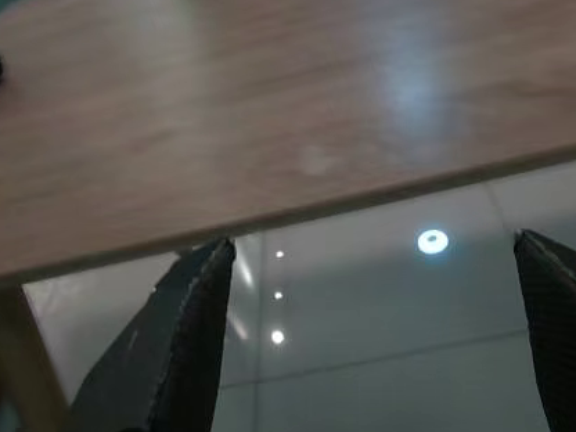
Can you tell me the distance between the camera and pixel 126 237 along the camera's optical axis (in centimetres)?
29.3

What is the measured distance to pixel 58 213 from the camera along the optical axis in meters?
0.328

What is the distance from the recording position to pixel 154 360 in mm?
76

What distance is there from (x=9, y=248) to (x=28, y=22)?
0.551 meters

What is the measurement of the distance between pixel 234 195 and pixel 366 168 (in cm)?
6.9

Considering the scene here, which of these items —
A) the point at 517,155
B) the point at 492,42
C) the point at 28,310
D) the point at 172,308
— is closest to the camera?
the point at 172,308

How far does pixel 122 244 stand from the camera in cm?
28.9

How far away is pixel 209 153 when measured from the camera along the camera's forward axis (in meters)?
0.335

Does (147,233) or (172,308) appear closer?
(172,308)

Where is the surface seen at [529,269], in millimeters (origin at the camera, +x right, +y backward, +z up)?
(43, -98, -9)

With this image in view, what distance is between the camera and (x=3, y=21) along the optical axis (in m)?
0.784

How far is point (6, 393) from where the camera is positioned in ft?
1.742

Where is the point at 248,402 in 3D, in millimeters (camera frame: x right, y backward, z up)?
(-64, -967, -309)

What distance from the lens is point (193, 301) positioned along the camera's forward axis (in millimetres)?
89

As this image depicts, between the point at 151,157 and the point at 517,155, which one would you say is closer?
the point at 517,155

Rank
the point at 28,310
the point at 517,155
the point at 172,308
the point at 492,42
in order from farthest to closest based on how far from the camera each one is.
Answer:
the point at 28,310
the point at 492,42
the point at 517,155
the point at 172,308

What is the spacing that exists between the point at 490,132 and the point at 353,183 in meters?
0.073

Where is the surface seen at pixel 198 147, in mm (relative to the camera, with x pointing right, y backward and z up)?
(-54, -345, 42)

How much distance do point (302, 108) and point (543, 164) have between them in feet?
0.488

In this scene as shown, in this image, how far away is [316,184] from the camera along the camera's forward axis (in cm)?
28.0

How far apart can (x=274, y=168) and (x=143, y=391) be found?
237mm

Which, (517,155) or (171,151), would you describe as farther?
(171,151)

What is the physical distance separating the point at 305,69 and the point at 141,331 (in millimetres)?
329
